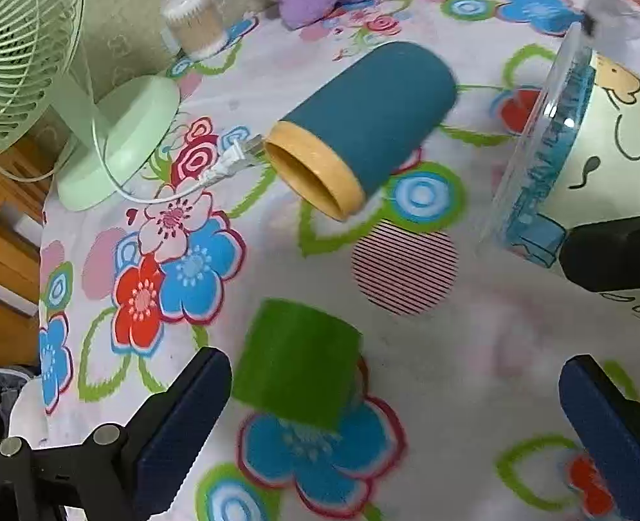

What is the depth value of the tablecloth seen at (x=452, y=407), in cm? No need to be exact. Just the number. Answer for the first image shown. 16
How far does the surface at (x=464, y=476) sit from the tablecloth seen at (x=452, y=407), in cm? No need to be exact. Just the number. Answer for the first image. 3
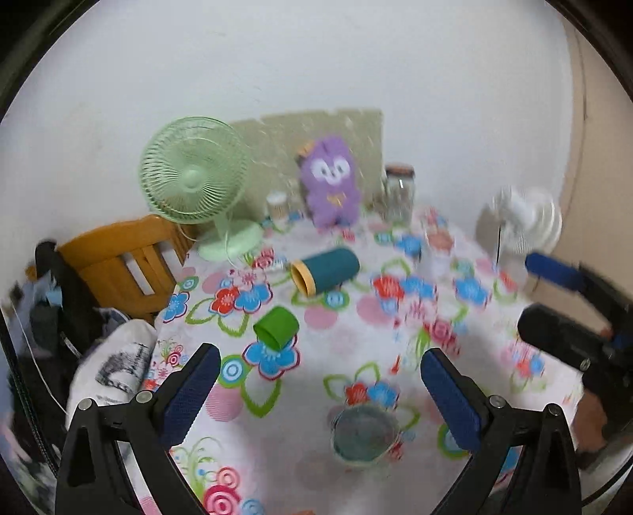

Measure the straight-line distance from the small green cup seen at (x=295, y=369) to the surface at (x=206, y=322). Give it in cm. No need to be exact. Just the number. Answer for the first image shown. 10
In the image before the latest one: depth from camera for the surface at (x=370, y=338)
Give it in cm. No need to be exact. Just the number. 19
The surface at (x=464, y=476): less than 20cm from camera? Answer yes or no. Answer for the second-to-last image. Yes.
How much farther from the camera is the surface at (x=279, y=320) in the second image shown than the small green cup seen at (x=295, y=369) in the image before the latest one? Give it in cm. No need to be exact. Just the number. 17
